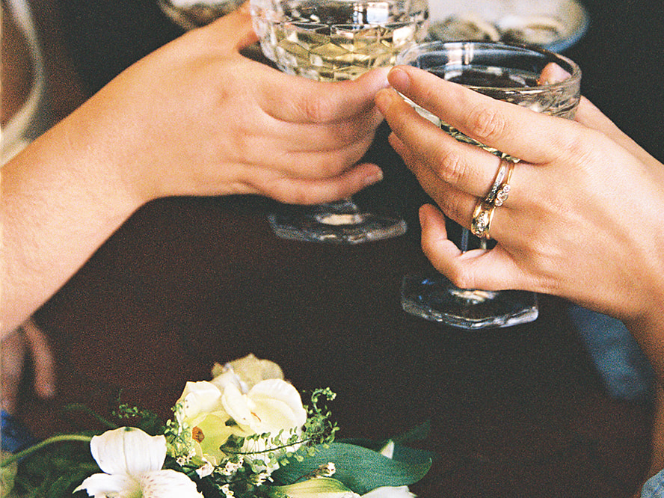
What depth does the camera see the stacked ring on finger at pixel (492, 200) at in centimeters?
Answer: 43.4 cm
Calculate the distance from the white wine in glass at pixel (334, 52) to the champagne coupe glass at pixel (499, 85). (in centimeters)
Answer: 7.3 cm
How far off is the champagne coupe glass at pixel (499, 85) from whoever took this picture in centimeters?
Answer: 45.6 cm
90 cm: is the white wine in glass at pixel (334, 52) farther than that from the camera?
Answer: no
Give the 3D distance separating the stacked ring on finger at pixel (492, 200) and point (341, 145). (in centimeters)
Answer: 10.8 cm
